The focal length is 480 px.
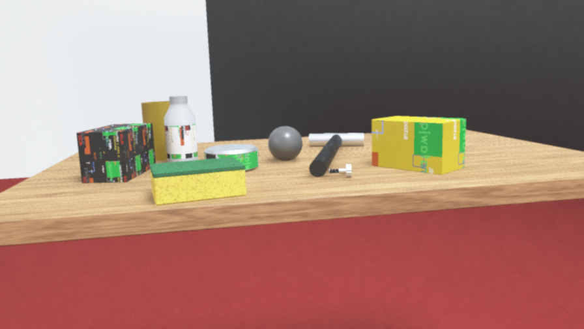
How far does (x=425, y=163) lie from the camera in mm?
682

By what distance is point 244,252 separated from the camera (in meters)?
2.542

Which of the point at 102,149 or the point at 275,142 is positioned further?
the point at 275,142

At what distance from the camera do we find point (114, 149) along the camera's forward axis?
68.2 cm

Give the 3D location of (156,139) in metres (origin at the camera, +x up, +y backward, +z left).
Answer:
(0.046, -0.870, 0.247)

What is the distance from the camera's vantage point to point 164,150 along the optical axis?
0.873 meters

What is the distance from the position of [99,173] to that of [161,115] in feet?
0.671

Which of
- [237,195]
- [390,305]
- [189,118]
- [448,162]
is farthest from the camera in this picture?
[390,305]

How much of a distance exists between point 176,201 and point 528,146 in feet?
2.199

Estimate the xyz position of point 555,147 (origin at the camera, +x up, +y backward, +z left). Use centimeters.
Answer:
(3.0, -86.8, -47.7)

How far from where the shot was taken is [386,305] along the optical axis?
190.9 cm

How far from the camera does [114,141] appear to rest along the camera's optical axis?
68.0 centimetres

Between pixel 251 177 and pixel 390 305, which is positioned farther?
pixel 390 305

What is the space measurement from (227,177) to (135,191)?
141 mm

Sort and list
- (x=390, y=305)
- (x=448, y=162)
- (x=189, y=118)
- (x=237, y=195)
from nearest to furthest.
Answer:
(x=237, y=195), (x=448, y=162), (x=189, y=118), (x=390, y=305)

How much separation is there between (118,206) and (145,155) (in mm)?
226

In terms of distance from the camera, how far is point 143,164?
0.756 m

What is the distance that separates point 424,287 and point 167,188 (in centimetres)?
173.7

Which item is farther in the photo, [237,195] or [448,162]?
[448,162]

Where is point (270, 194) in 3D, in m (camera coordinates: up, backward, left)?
(-0.036, -0.590, 0.027)

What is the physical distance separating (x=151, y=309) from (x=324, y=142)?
132.3cm

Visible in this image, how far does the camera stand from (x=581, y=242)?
2526mm

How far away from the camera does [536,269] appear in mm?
2198
